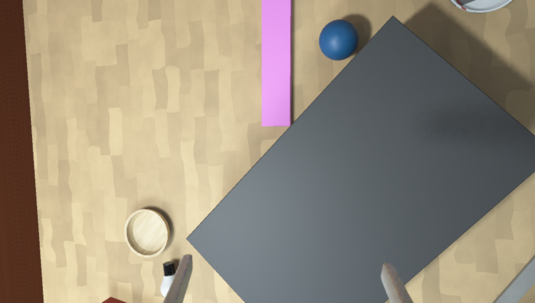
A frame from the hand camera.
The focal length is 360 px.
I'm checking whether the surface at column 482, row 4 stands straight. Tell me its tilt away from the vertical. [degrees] 90 deg.
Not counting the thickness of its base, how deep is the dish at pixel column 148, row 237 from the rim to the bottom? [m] 0.008 m.
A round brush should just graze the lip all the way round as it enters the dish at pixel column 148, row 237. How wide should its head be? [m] 0.046 m.
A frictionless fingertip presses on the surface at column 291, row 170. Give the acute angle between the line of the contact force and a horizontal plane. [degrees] 90 deg.
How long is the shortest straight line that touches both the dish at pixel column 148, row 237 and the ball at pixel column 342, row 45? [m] 0.228 m.
